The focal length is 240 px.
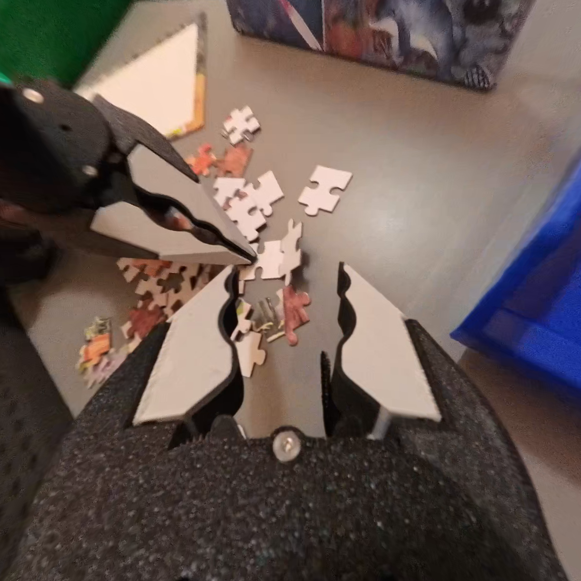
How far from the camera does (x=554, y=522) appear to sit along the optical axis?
10.6cm

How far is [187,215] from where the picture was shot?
6.82 inches

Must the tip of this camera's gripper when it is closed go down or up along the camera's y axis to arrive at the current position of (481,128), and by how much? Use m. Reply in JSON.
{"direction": "up", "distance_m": 0.093}

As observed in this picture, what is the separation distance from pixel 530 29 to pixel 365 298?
0.778ft

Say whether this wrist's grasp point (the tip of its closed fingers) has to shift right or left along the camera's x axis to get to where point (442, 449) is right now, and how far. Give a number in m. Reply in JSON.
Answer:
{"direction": "right", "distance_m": 0.035}

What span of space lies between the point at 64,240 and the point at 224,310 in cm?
12.5

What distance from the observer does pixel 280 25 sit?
24.5 centimetres

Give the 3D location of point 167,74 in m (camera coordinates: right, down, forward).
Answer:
(-0.165, -0.290, 0.327)

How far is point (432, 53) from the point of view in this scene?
0.173 metres

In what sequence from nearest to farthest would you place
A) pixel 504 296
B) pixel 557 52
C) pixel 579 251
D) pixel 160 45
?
pixel 504 296, pixel 579 251, pixel 557 52, pixel 160 45

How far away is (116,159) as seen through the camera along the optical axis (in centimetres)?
15.0

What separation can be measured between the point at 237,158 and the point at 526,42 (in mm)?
227

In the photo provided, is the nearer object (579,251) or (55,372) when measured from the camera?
(579,251)

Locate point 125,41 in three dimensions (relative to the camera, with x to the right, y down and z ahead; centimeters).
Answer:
(-27.4, -41.3, 40.5)

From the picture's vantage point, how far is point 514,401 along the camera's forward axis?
121 millimetres

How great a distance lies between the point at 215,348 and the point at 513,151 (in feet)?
0.680

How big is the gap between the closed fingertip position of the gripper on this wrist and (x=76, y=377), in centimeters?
24.1

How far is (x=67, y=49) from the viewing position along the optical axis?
40.2 centimetres

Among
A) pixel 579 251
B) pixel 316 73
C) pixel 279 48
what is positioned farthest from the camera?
pixel 279 48

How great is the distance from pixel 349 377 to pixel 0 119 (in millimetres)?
216

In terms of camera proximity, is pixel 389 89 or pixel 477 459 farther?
pixel 389 89

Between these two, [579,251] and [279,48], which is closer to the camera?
[579,251]

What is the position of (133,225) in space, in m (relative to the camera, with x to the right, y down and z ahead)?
(-0.101, -0.042, 0.156)

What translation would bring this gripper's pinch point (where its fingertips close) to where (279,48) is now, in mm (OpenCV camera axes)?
(-11, -242, 107)

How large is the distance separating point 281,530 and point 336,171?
20.5 centimetres

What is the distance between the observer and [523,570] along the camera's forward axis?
0.039m

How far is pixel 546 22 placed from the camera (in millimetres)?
166
